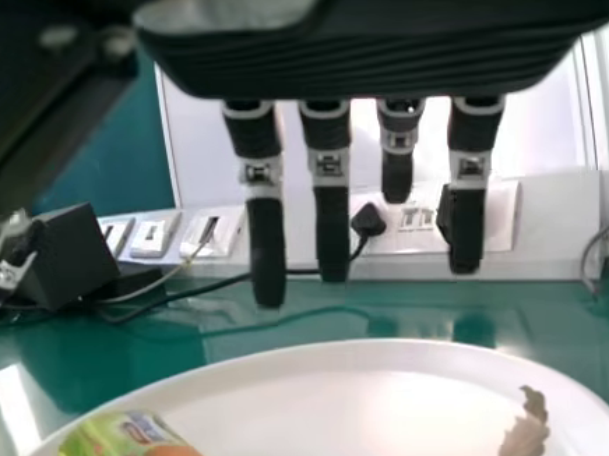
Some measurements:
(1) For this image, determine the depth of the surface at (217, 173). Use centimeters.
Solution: About 82.9 cm from the camera.
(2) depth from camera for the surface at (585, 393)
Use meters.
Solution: Looks like 0.219 m.
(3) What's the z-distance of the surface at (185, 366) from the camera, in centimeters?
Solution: 42.6 cm from the camera.
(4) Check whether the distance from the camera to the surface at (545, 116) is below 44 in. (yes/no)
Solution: Yes.
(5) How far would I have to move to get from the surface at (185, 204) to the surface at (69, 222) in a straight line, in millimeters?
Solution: It's about 275 mm.
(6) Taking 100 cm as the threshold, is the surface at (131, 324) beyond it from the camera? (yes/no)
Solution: No.
